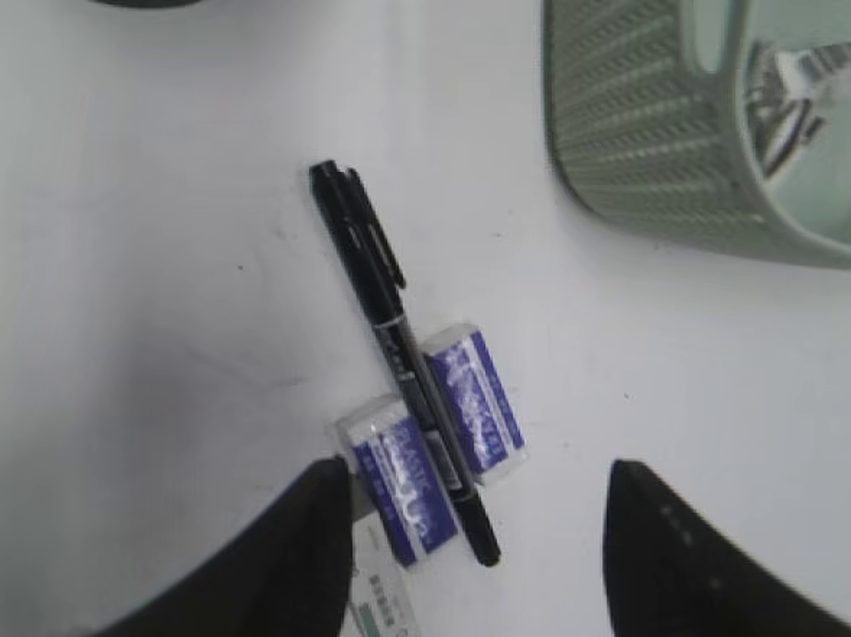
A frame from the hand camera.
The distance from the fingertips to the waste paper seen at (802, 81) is 0.24 meters.
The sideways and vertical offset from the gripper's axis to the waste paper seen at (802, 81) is 0.13 meters to the right and 0.06 meters up.
